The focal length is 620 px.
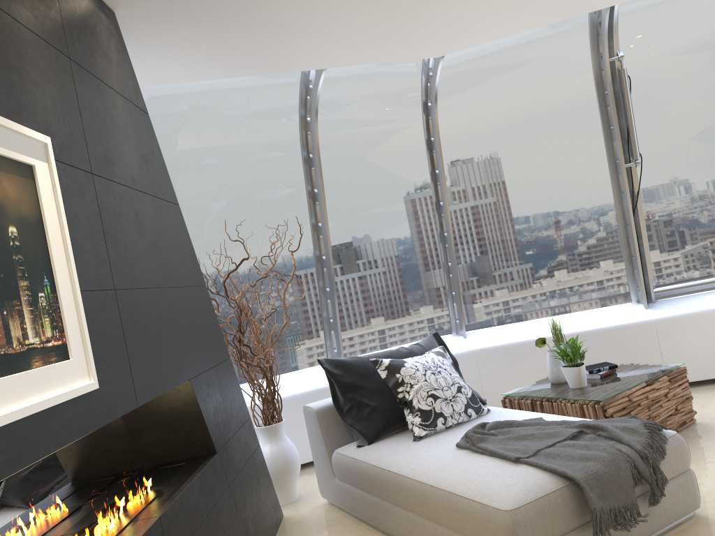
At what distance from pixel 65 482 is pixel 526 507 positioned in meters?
1.82

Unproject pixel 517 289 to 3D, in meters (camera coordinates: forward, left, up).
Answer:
(5.98, -1.55, -0.21)

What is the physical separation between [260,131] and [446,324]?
8.56 feet

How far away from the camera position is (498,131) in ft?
18.3

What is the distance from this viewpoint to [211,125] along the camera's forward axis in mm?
4966

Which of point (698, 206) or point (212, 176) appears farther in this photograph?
point (698, 206)

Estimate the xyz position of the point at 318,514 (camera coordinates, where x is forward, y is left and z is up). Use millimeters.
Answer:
(4084, 256, -1623)

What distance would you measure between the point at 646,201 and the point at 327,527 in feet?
12.8

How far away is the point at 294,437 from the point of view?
5160 millimetres

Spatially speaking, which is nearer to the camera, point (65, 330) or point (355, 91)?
point (65, 330)

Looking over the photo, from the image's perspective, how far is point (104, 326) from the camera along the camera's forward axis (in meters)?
2.11

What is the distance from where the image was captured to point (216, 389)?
324cm

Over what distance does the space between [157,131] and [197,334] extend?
234 cm

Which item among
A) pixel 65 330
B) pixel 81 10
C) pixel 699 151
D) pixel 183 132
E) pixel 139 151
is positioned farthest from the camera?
pixel 699 151

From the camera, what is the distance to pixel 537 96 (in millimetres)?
5407

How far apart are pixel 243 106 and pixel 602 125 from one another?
306 cm

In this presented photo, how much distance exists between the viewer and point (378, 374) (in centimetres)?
405

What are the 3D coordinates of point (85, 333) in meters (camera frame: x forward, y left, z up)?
(1.92, 0.84, -0.20)

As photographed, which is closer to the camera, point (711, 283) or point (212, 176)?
point (212, 176)

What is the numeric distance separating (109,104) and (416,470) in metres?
2.28

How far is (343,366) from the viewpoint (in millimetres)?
4084

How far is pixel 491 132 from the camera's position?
220 inches

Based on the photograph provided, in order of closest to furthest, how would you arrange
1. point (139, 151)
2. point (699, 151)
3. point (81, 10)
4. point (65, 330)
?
point (65, 330) < point (81, 10) < point (139, 151) < point (699, 151)
